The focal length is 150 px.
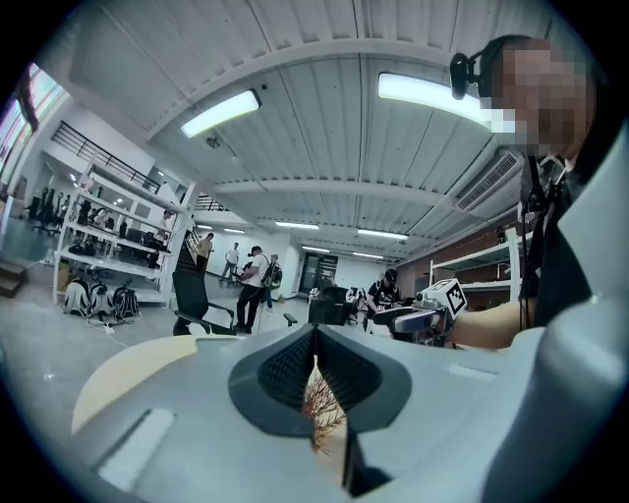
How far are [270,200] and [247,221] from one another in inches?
54.35

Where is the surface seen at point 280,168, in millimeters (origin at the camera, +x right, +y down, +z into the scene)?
(-587, -1439, 2355)

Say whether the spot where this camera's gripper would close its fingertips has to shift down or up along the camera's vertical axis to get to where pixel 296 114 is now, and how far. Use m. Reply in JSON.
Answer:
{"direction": "up", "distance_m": 1.607}

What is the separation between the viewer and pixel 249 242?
4834 millimetres

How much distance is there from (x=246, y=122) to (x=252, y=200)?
2.48 meters

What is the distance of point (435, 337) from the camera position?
23.1 cm

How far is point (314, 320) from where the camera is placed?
4.283ft

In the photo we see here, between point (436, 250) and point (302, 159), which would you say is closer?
point (302, 159)

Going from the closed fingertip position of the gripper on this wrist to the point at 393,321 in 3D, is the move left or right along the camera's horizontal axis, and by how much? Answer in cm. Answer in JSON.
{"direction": "right", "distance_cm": 14.3}

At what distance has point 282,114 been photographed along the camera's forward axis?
1.34 m

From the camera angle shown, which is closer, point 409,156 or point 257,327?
point 409,156

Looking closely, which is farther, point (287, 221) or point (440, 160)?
point (287, 221)

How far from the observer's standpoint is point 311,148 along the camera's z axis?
6.020 ft

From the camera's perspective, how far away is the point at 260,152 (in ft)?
6.64

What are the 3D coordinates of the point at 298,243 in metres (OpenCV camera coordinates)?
(-0.539, -0.265, 4.940)

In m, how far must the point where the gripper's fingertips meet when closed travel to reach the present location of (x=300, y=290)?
5.03

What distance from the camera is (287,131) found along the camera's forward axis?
158.2 centimetres

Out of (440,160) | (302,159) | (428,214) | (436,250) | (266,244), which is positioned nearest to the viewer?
(440,160)

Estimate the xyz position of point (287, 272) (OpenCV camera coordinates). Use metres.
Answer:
(-0.851, 0.686, 4.623)

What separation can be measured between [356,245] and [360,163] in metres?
3.02

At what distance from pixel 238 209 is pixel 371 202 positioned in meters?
3.68

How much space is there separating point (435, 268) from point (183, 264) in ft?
26.30

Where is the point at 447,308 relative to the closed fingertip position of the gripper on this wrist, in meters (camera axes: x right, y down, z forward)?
(0.256, 0.062, 0.114)

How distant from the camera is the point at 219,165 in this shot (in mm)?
2391

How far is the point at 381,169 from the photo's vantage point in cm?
192.3

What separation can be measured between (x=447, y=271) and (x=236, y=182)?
5.18 meters

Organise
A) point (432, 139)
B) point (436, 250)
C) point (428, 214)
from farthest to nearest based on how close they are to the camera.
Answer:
point (436, 250) > point (428, 214) > point (432, 139)
